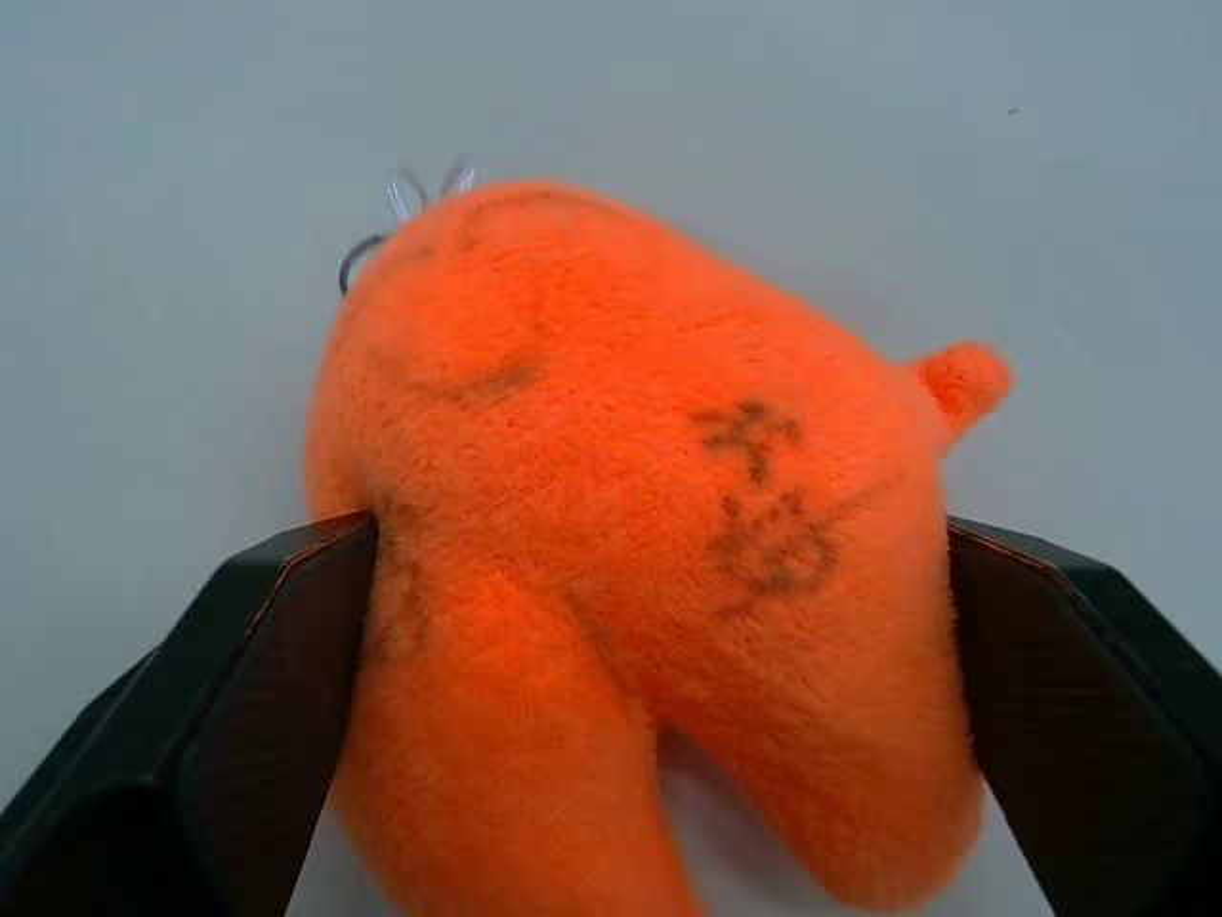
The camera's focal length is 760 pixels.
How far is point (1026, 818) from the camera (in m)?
0.071
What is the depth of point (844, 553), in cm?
7.7
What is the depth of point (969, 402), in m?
0.110
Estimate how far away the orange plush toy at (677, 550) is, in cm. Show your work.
Actual span ≈ 6.4 cm
Edge pixels: (377, 550), (946, 550)
Span in pixels = 946 - 377 = 569 px
Depth = focal length · actual span / span in pixels = 760 · 6.4 / 569 = 8.5 cm
